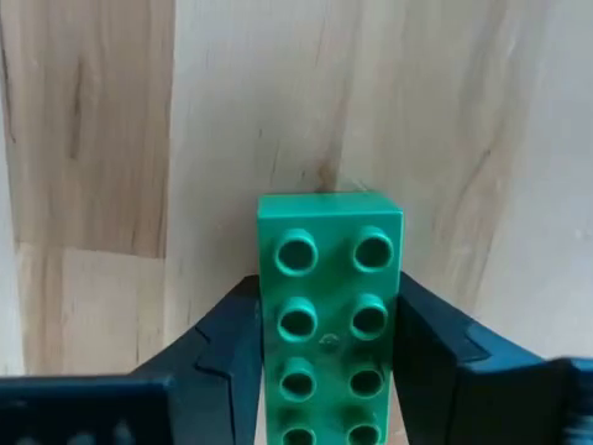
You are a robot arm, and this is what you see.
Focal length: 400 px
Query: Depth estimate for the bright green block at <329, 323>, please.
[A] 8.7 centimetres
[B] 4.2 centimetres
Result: [A] 8.7 centimetres
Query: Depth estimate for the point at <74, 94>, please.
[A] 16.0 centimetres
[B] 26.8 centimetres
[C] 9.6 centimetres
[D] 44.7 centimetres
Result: [C] 9.6 centimetres
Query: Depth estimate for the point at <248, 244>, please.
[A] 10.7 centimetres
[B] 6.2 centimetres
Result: [A] 10.7 centimetres
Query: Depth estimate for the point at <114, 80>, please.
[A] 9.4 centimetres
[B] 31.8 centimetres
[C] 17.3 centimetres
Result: [A] 9.4 centimetres
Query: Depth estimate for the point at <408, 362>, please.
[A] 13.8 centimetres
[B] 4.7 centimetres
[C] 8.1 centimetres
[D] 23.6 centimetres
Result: [C] 8.1 centimetres
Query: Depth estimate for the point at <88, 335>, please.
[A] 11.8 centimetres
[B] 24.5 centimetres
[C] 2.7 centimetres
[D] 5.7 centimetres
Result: [A] 11.8 centimetres
